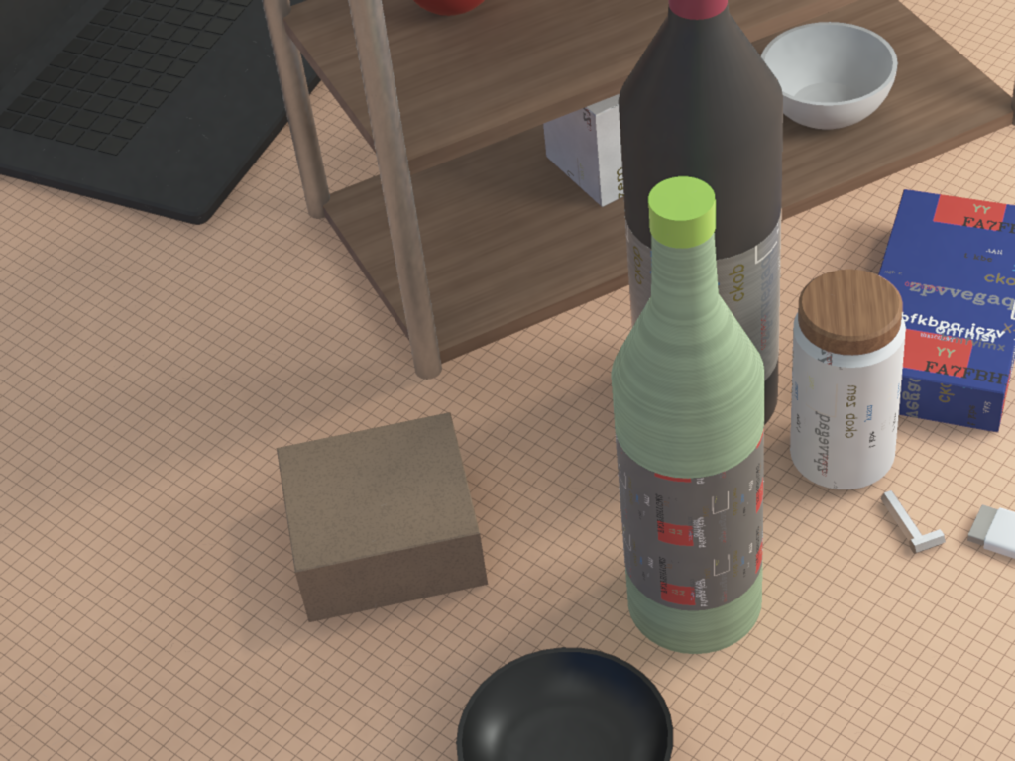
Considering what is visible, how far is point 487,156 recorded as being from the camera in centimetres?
135.8

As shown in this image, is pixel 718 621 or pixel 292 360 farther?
pixel 292 360

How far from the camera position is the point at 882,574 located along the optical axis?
1.091m

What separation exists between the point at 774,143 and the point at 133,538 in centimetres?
45.0

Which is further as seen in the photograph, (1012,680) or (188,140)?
(188,140)

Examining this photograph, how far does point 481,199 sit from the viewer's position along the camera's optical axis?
1.327m

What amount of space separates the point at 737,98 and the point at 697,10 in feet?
0.174

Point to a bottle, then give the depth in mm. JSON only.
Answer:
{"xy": [689, 441], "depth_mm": 936}

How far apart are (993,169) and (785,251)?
0.535ft

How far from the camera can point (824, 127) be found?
1.325 m

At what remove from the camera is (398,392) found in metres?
1.223

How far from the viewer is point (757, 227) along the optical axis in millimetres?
1051

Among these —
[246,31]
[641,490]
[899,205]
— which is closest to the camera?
[641,490]

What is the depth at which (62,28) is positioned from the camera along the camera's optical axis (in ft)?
4.959

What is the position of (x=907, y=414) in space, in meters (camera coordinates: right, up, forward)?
(0.243, -0.021, 1.168)

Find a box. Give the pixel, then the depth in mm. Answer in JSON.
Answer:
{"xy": [380, 517], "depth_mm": 1089}

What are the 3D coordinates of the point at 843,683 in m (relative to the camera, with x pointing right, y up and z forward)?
(0.182, -0.164, 1.043)

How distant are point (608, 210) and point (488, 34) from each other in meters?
0.172

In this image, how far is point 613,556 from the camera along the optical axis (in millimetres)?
1117
